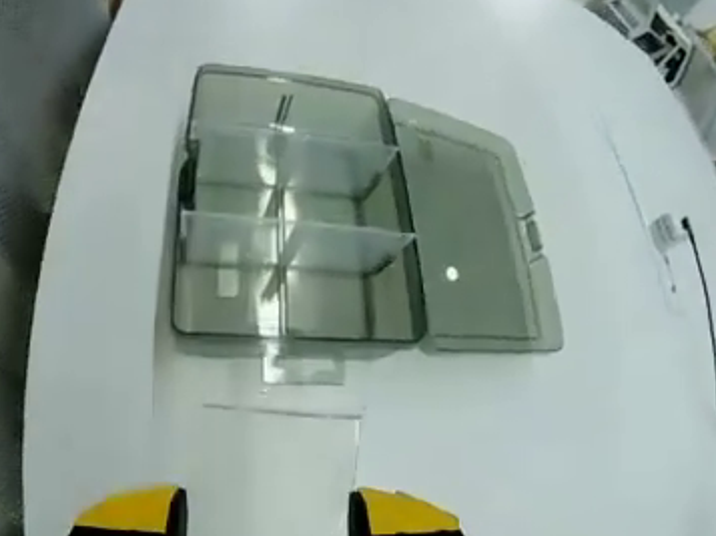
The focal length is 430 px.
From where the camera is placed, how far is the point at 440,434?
0.235 meters

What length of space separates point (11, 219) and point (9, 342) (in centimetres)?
7.4

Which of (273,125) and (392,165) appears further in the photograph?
(273,125)

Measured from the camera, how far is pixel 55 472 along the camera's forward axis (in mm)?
150

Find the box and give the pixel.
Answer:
(185,243)

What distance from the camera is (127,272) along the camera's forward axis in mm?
204

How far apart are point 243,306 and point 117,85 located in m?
0.191

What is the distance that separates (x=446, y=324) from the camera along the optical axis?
228 millimetres

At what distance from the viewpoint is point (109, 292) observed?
19.7 centimetres

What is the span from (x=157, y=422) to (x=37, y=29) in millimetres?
281

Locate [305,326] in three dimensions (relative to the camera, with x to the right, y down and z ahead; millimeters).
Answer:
(-28, 32, 228)

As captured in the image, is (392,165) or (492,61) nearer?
(392,165)

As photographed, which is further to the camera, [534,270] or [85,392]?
[534,270]

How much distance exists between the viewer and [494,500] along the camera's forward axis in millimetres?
232

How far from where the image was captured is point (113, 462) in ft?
0.540

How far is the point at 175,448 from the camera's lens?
0.590 feet

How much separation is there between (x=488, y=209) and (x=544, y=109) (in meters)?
0.241

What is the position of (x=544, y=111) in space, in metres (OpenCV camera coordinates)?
(0.220, -0.178, 0.430)
